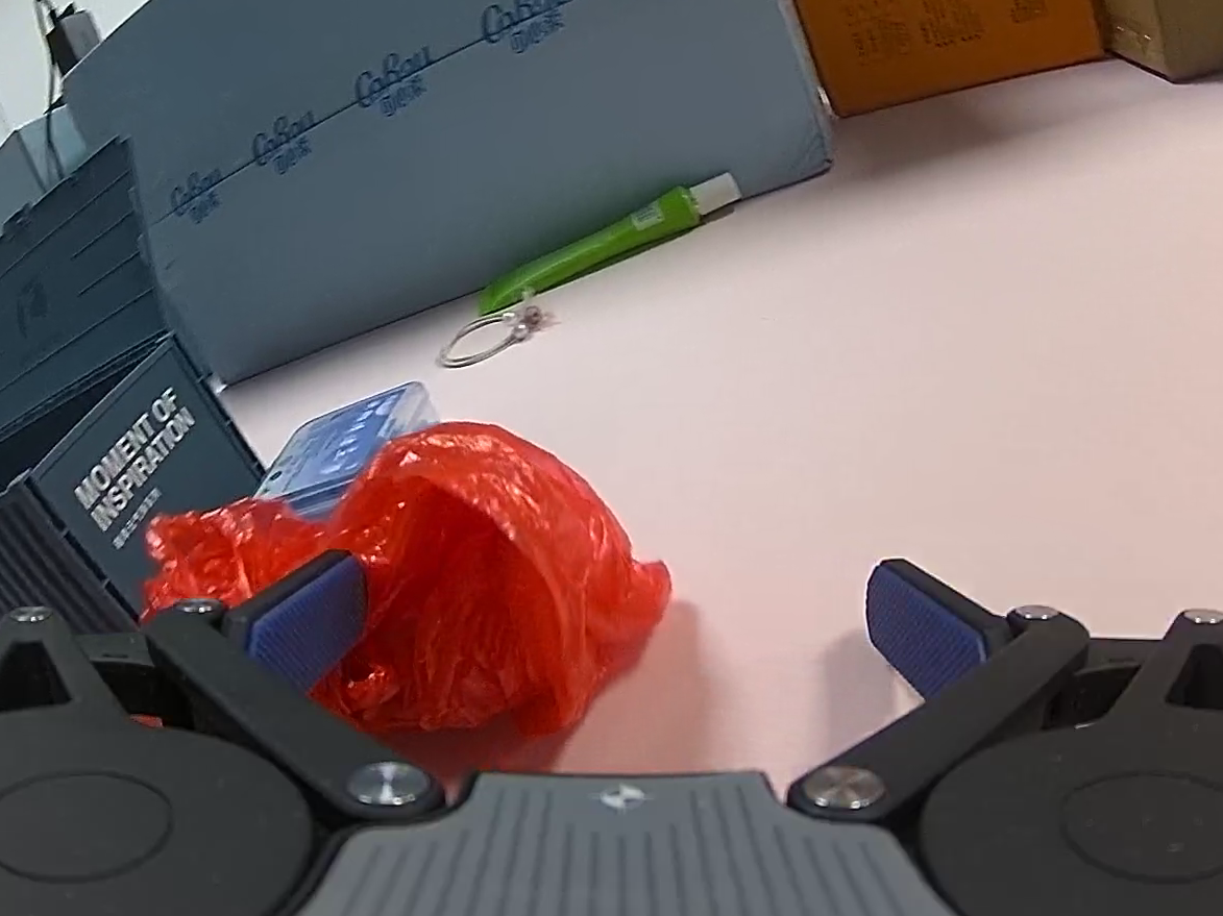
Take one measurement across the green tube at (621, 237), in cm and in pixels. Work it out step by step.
Physical span ~ 15.0 cm
Endpoints: (479, 309), (734, 182)
Span in pixels = sqrt((734 - 479)**2 + (309 - 182)**2) = 285 px
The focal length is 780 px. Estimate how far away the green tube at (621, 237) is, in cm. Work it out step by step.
Depth = focal length * physical span / span in pixels = 780 * 15.0 / 285 = 41.1 cm
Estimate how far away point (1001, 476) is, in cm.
16.6
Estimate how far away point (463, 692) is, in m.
0.133
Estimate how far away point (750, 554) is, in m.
0.182
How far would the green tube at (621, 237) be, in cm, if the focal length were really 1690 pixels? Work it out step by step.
Depth = focal length * physical span / span in pixels = 1690 * 15.0 / 285 = 88.9 cm
